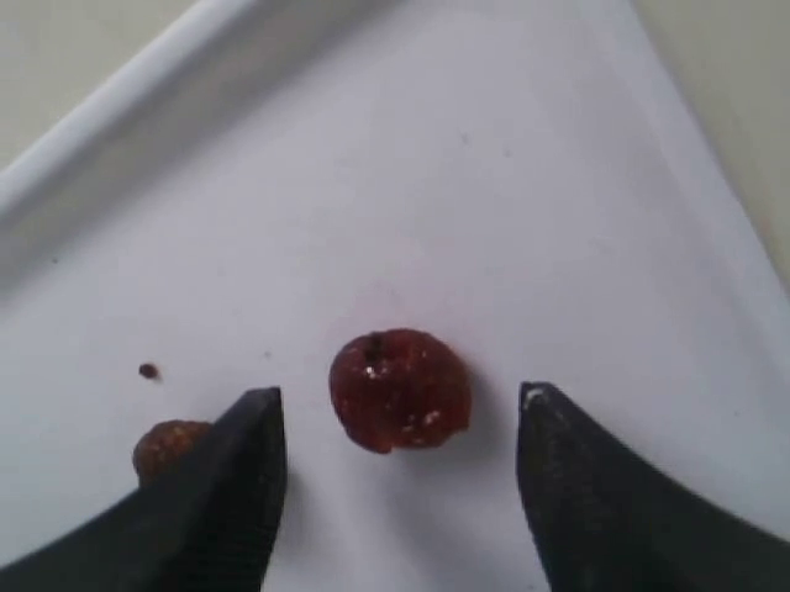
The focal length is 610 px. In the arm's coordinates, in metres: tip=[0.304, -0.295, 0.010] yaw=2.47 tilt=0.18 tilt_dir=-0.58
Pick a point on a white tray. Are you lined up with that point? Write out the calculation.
White tray: at (303, 175)
Spot straight below the gripper: (403, 422)
Gap right in the picture ≈ -0.024 m
Gap up in the picture ≈ 0.045 m
Picture right, in the arm's axes = (cos(yaw), sin(yaw)) = (cos(2.47), sin(2.47)) = (-0.783, 0.622)
Picture up, in the arm's axes = (-sin(yaw), cos(yaw)) = (-0.622, -0.783)
Move = gap right × picture right + gap up × picture up = -0.024 × (-0.783, 0.622) + 0.045 × (-0.622, -0.783) = (-0.009, -0.050) m
Target = tip + move = (0.304, -0.295) + (-0.009, -0.050) = (0.295, -0.345) m
Distance to move = √((-0.009)² + (-0.050)²) = 0.051 m
Lined up (within 0.02 m)? 0.051 ≥ 0.02, so no
